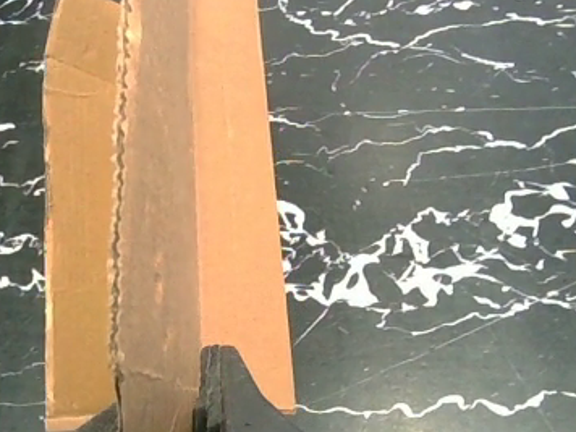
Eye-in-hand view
What depth does the camera see point (500,269) at?
(A) 134 cm
(B) 31 cm
(C) 15 cm
(D) 65 cm
Answer: (B) 31 cm
Give the depth of point (453,379) relative to the camera.
(A) 20 cm
(B) 29 cm
Answer: (B) 29 cm
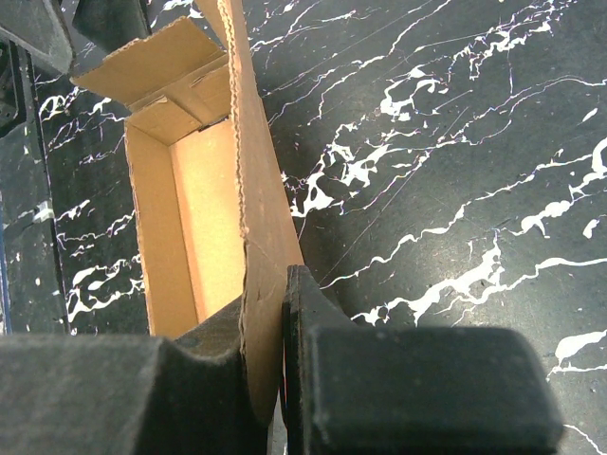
What depth does the camera see point (206,367) at?
(A) 4 cm
(B) 7 cm
Answer: (A) 4 cm
Give the depth of point (511,155) relative to the camera.
(A) 38 cm
(B) 23 cm
(C) 14 cm
Answer: (B) 23 cm
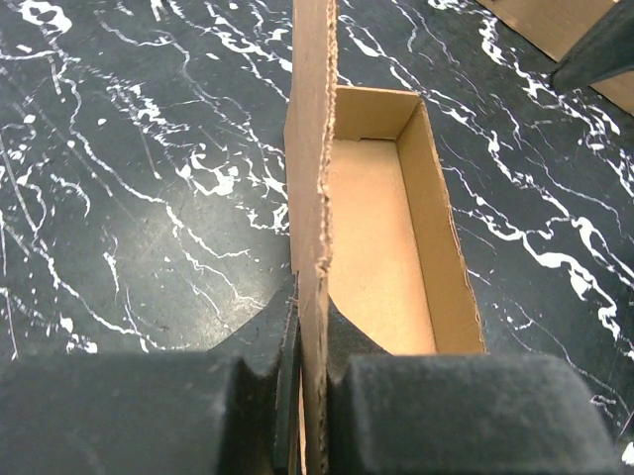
What depth does the camera see point (275,150) at?
(A) 30 cm
(B) 52 cm
(C) 90 cm
(D) 157 cm
Answer: (A) 30 cm
Give the depth of point (38,396) relative to the camera.
(A) 3 cm
(B) 5 cm
Answer: (A) 3 cm
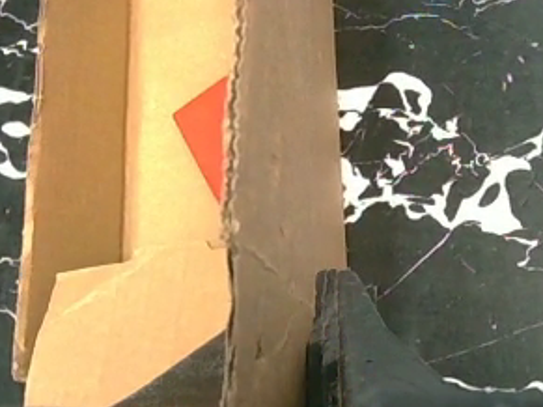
What depth does the camera see point (278,277) at?
(A) 11 cm
(B) 5 cm
Answer: (A) 11 cm
Give the depth of point (459,148) relative to the camera.
(A) 81 cm
(B) 45 cm
(C) 25 cm
Answer: (C) 25 cm
